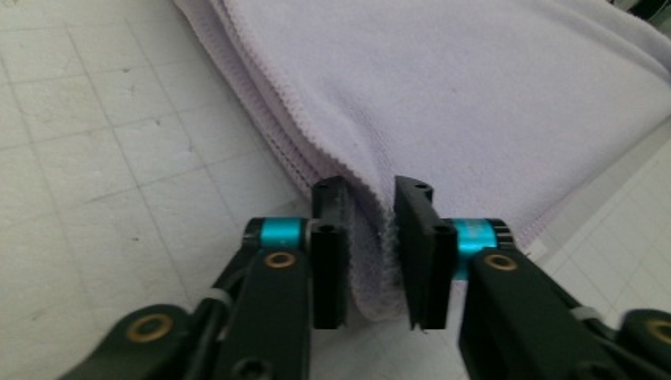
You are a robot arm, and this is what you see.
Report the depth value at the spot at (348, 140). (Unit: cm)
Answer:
11.4 cm.
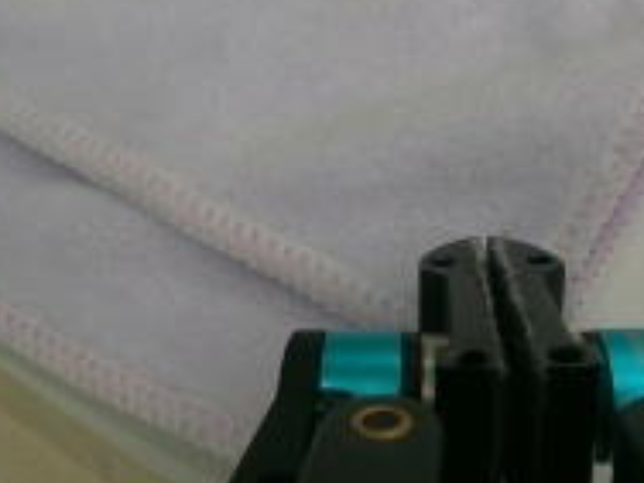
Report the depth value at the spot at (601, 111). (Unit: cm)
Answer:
13.1 cm.
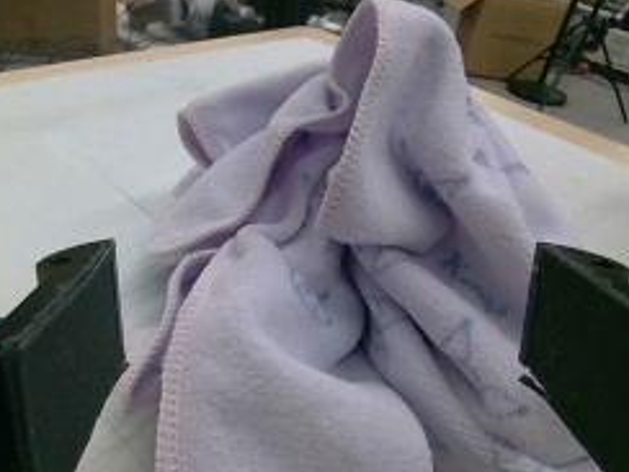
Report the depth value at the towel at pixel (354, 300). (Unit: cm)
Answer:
18.2 cm.
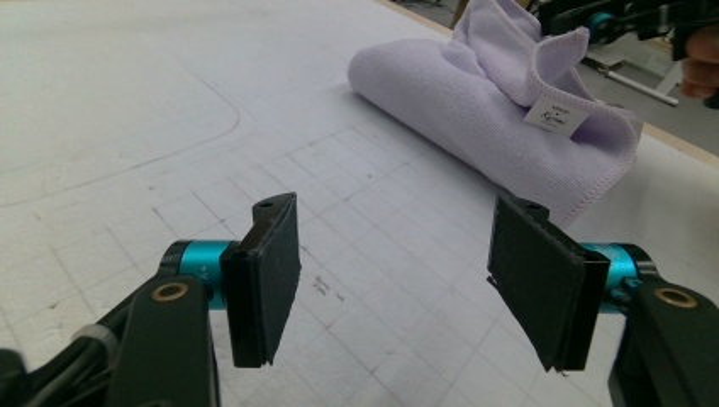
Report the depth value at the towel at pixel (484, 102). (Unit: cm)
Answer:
22.0 cm.
